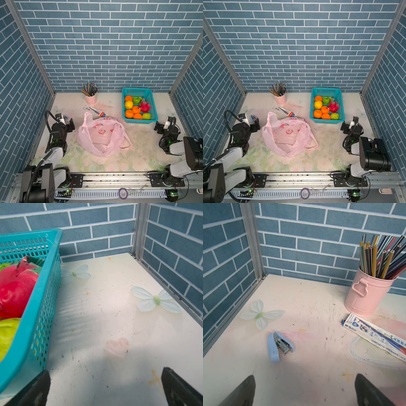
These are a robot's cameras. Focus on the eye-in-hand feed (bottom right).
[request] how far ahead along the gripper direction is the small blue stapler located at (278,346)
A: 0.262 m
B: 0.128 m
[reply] B: 0.128 m
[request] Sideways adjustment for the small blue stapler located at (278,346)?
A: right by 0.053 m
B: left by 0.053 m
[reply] B: left by 0.053 m
